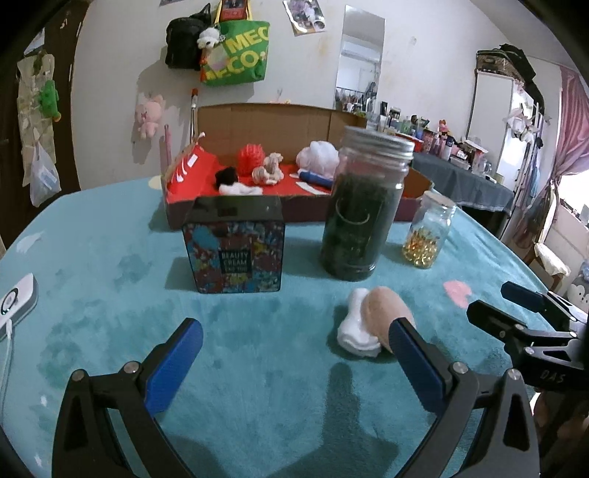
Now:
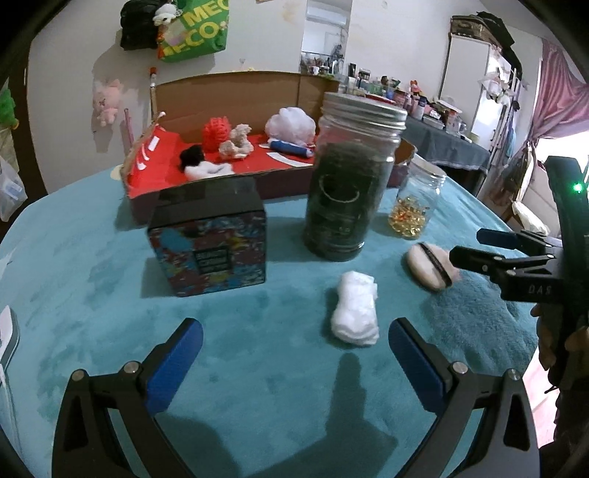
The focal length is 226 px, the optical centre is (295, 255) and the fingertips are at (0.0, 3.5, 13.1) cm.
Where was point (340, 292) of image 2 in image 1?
[349, 305]
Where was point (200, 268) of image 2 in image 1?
[223, 267]
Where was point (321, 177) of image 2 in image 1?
[337, 201]
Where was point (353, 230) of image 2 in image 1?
[363, 251]
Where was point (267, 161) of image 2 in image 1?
[295, 189]
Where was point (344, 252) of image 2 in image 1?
[354, 272]
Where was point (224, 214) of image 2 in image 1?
[249, 220]
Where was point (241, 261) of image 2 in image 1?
[259, 266]
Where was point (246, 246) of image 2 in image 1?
[266, 252]
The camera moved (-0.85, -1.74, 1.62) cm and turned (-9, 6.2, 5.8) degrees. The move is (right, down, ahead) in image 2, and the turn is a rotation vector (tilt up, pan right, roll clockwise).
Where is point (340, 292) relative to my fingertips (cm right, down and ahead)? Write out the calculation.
Same point in image 1: (349, 305)
Lens distortion: small
With the camera's turn undone = (349, 305) rotated by (9, -6.2, -5.8) degrees = (326, 264)
Parallax in y = 264 − 292 = -28 px
Pixels from centre = 264 − 255 = 9 px
Depth = (focal length × move down − pixels from centre × move ahead) ÷ parallax = (226 × (-1.74) − 9 × 1.62) ÷ (-28) = (-393.24 − 14.58) ÷ (-28) = -407.82 ÷ (-28) = 14.6 cm
Right of the camera = (x − centre x) × depth ÷ focal length = (340 − 295) × 14.6 ÷ 226 = 2.9 cm
Down from the camera = (y − centre y) × depth ÷ focal length = (292 − 255) × 14.6 ÷ 226 = 2.4 cm
From the fingertips = (right, down, depth) − fingertips = (2.9, 2.4, 14.6) − (0.0, 3.5, 13.1) = (2.9, -1.1, 1.5) cm
Between the fingers? no
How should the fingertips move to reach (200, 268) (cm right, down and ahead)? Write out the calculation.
Same point in image 1: (223, 267)
Lens distortion: small
With the camera's turn undone = (223, 267) rotated by (9, -6.2, -5.8) degrees = (195, 240)
Parallax in y = 240 − 268 = -28 px
Pixels from centre = 240 − 255 = -15 px
Depth = (focal length × move down − pixels from centre × move ahead) ÷ parallax = (226 × (-1.74) − (-15) × 1.62) ÷ (-28) = (-393.24 − (-24.3)) ÷ (-28) = -368.94 ÷ (-28) = 13.2 cm
Right of the camera ≈ -5.9 cm
Down from the camera ≈ 0.8 cm
From the fingertips = (right, down, depth) − fingertips = (-5.9, 0.8, 13.2) − (0.0, 3.5, 13.1) = (-5.9, -2.7, 0.1) cm
Between the fingers? no
